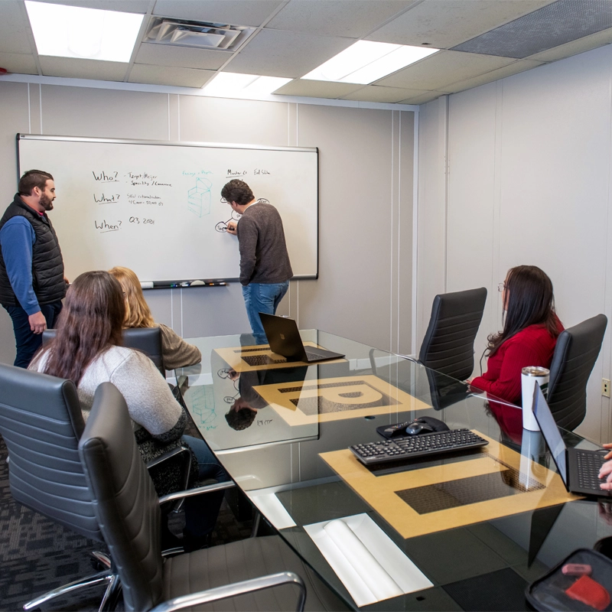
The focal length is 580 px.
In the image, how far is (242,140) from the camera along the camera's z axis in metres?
4.73

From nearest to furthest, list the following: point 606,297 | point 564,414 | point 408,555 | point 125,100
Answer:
1. point 408,555
2. point 564,414
3. point 606,297
4. point 125,100

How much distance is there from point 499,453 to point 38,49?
3.48 meters

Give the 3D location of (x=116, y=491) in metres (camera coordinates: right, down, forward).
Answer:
(-0.36, 0.35, 1.09)

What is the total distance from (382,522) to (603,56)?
135 inches

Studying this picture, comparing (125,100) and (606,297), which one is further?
(125,100)

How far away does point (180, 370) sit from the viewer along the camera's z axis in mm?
2705

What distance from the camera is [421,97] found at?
494 centimetres

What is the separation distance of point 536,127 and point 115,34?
2.82 m

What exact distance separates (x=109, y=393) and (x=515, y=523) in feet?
3.19

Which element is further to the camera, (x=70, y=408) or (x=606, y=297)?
(x=606, y=297)

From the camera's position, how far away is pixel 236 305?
487 centimetres

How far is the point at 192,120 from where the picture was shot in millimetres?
4562

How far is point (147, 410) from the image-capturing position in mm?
1879

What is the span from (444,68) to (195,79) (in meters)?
1.78

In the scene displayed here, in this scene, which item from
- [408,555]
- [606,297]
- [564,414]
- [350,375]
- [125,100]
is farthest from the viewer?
[125,100]

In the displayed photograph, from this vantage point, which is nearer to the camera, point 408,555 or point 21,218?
point 408,555

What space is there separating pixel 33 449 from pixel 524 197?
3.69 m

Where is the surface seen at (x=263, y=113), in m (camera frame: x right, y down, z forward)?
(-0.35, -1.58, 4.77)

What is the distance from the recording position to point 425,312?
5.39m

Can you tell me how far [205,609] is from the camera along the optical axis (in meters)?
1.35

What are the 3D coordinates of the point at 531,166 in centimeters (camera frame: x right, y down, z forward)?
(160, -99, 411)

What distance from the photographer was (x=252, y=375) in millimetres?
2537
